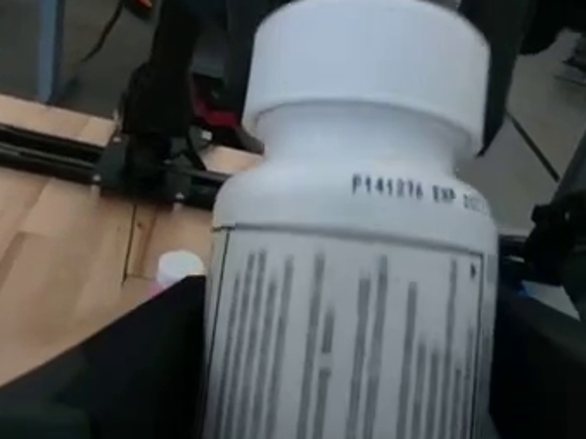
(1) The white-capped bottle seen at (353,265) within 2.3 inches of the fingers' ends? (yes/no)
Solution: yes
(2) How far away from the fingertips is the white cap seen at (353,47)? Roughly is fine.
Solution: 5 centimeters
